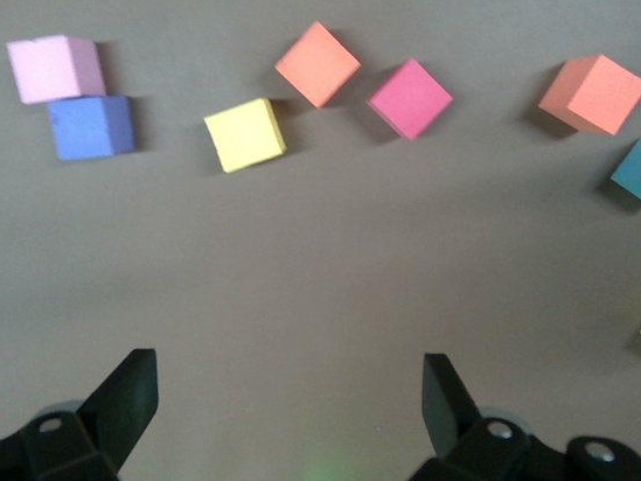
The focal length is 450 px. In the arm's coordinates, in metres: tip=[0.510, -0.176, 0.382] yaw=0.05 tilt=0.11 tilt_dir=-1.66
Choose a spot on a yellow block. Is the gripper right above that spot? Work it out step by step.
Yellow block: at (246, 136)
Going straight down, the gripper lands at: (314, 195)
Gap right in the image ≈ -0.067 m
Gap up in the image ≈ 0.074 m
Image right, in the arm's axes = (cos(yaw), sin(yaw)) = (cos(0.05), sin(0.05)) = (0.999, 0.050)
Image up, in the arm's axes = (-sin(yaw), cos(yaw)) = (-0.050, 0.999)
Move = gap right × image right + gap up × image up = -0.067 × (0.999, 0.050) + 0.074 × (-0.050, 0.999) = (-0.071, 0.071) m
Goal = tip + move = (0.510, -0.176) + (-0.071, 0.071) = (0.439, -0.105) m
Length of the move = √((-0.071)² + 0.071²) = 0.100 m
Lined up (within 0.02 m)? 0.100 ≥ 0.02, so no
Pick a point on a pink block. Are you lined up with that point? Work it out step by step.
Pink block: at (410, 98)
Going straight down, the gripper lands at: (314, 195)
Gap right in the image ≈ 0.101 m
Gap up in the image ≈ 0.109 m
Image right, in the arm's axes = (cos(yaw), sin(yaw)) = (cos(0.05), sin(0.05)) = (0.999, 0.050)
Image up, in the arm's axes = (-sin(yaw), cos(yaw)) = (-0.050, 0.999)
Move = gap right × image right + gap up × image up = 0.101 × (0.999, 0.050) + 0.109 × (-0.050, 0.999) = (0.095, 0.114) m
Goal = tip + move = (0.510, -0.176) + (0.095, 0.114) = (0.605, -0.062) m
Length of the move = √(0.095² + 0.114²) = 0.148 m
Lined up (within 0.02 m)? 0.148 ≥ 0.02, so no
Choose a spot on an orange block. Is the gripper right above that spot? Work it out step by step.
Orange block: at (319, 63)
Going straight down, the gripper lands at: (314, 195)
Gap right in the image ≈ 0.009 m
Gap up in the image ≈ 0.146 m
Image right, in the arm's axes = (cos(yaw), sin(yaw)) = (cos(0.05), sin(0.05)) = (0.999, 0.050)
Image up, in the arm's axes = (-sin(yaw), cos(yaw)) = (-0.050, 0.999)
Move = gap right × image right + gap up × image up = 0.009 × (0.999, 0.050) + 0.146 × (-0.050, 0.999) = (0.002, 0.146) m
Goal = tip + move = (0.510, -0.176) + (0.002, 0.146) = (0.512, -0.030) m
Length of the move = √(0.002² + 0.146²) = 0.146 m
Lined up (within 0.02 m)? 0.146 ≥ 0.02, so no
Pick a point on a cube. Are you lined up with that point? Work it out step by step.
Cube: at (593, 92)
Going straight down, the gripper lands at: (314, 195)
Gap right in the image ≈ 0.287 m
Gap up in the image ≈ 0.113 m
Image right, in the arm's axes = (cos(yaw), sin(yaw)) = (cos(0.05), sin(0.05)) = (0.999, 0.050)
Image up, in the arm's axes = (-sin(yaw), cos(yaw)) = (-0.050, 0.999)
Move = gap right × image right + gap up × image up = 0.287 × (0.999, 0.050) + 0.113 × (-0.050, 0.999) = (0.281, 0.127) m
Goal = tip + move = (0.510, -0.176) + (0.281, 0.127) = (0.791, -0.049) m
Length of the move = √(0.281² + 0.127²) = 0.308 m
Lined up (within 0.02 m)? 0.308 ≥ 0.02, so no
